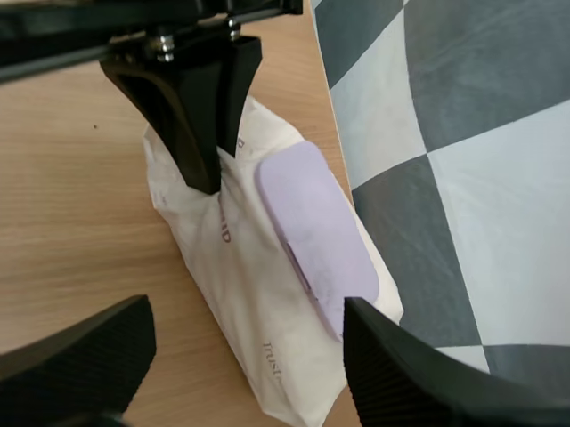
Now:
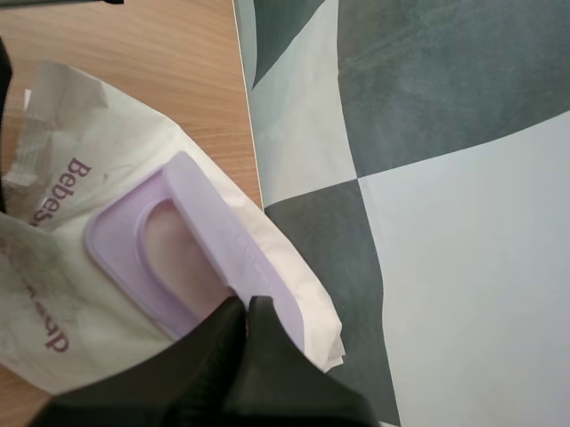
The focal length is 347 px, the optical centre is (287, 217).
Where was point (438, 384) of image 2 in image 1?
[505, 304]
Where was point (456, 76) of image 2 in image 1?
[504, 67]
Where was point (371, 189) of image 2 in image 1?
[439, 160]
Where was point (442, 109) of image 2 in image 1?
[494, 93]
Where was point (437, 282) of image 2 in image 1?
[498, 223]
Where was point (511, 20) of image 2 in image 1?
[545, 22]
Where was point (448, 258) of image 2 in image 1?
[506, 203]
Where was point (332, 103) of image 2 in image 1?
[403, 99]
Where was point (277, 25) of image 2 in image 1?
[351, 45]
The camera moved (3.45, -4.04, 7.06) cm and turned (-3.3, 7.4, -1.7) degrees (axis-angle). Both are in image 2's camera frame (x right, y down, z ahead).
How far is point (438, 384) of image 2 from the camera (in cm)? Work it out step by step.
Match in image 1: (505, 304)
Lens distortion: small
Corrected for the turn = (505, 304) rotated by (3.3, -7.4, 1.7) degrees = (443, 283)
Shift in y = 283 - 384 = -101 px
Pixels from centre = 283 - 217 = 66 px
Depth = (focal length × move down - pixels from centre × move ahead) / shift = (347 × (-4.04) - 66 × 7.06) / (-101) = (-1401.88 - 465.96) / (-101) = -1867.84 / (-101) = 18.5 cm
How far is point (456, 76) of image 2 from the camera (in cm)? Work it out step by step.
Match in image 1: (504, 67)
Lens distortion: small
Corrected for the turn = (504, 67) rotated by (3.3, -7.4, 1.7) degrees = (455, 60)
Shift in y = 60 - 76 = -16 px
Pixels from centre = 60 - 217 = -157 px
Depth = (focal length × move down - pixels from centre × move ahead) / shift = (347 × (-4.04) - (-157) × 7.06) / (-16) = (-1401.88 - (-1108.42)) / (-16) = -293.46 / (-16) = 18.3 cm
